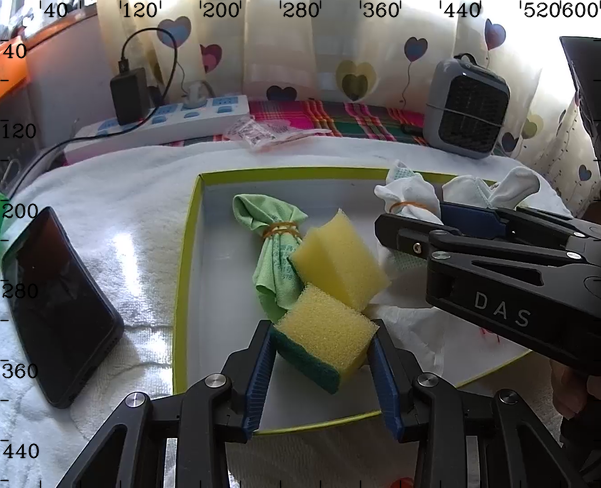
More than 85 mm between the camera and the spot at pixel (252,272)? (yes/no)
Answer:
Yes.
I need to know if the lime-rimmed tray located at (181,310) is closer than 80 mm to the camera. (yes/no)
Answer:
No.
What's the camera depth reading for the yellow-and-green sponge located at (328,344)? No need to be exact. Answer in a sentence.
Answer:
The yellow-and-green sponge located at (328,344) lies at roughly 100 mm from the camera.
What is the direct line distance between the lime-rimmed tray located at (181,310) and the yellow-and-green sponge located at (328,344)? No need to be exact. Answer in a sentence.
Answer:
Between the lime-rimmed tray located at (181,310) and the yellow-and-green sponge located at (328,344), the distance is 64 mm.
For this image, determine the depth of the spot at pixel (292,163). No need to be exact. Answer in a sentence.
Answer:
The spot at pixel (292,163) has a depth from the camera of 244 mm.
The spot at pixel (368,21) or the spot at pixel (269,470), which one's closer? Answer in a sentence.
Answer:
For the spot at pixel (269,470) versus the spot at pixel (368,21), closer to the camera is the spot at pixel (269,470).
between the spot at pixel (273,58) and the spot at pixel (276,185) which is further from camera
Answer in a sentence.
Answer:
Between the spot at pixel (273,58) and the spot at pixel (276,185), the one lying at greater depth is the spot at pixel (273,58).
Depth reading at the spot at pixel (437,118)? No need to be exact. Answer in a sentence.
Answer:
Measured from the camera, the spot at pixel (437,118) is 296 mm away.
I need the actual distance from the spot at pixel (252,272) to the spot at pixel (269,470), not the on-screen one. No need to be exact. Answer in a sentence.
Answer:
A straight line from the spot at pixel (252,272) to the spot at pixel (269,470) would be 108 mm long.
